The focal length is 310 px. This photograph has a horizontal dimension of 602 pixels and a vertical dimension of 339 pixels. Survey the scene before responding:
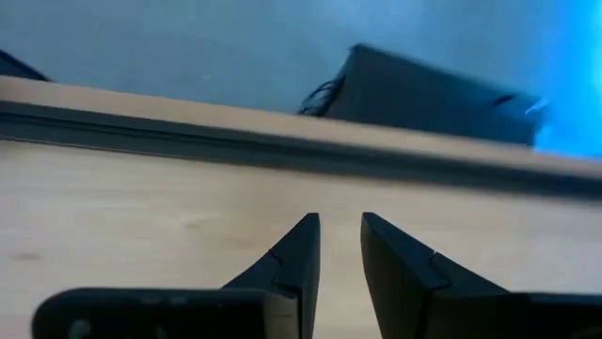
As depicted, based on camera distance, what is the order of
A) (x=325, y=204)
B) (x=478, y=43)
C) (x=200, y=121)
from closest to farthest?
(x=200, y=121), (x=325, y=204), (x=478, y=43)

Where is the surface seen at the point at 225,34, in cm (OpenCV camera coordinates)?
(-27.3, -48.1, 105.5)

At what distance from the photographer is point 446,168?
0.695 feet

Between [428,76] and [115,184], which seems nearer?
[115,184]

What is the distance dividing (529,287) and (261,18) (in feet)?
3.666

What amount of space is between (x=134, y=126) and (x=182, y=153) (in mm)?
31

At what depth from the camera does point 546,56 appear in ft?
4.186

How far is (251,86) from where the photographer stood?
1.058 meters

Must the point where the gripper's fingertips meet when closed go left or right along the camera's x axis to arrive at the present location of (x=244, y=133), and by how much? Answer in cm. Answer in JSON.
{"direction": "left", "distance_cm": 4.6}

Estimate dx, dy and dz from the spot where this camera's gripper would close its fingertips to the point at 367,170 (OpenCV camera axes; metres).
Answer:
(0.033, -0.020, 0.097)

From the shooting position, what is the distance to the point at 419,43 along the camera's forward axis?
1190mm

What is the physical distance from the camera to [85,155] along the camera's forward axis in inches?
7.28

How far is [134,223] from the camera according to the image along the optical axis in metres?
0.187

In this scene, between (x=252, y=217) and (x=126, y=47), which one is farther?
(x=126, y=47)

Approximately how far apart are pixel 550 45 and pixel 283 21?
3.749ft

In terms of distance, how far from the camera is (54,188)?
18.1 cm

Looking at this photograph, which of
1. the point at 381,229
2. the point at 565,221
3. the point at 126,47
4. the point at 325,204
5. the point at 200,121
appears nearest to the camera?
the point at 381,229

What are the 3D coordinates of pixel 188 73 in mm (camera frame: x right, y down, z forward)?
(-387, -332, 1020)

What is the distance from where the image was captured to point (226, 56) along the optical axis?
1.049 m

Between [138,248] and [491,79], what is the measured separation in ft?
4.638

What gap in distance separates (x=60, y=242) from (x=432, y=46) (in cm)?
132.5

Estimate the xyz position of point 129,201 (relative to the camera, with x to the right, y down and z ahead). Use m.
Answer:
(-0.108, 0.018, 0.188)

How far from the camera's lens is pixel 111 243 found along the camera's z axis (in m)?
0.184

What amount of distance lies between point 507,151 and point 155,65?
1062mm

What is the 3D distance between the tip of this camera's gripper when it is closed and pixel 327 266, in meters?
0.105

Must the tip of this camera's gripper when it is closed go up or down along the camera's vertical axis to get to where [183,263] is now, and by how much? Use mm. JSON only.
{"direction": "down", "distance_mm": 38}

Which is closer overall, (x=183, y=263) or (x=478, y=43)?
(x=183, y=263)
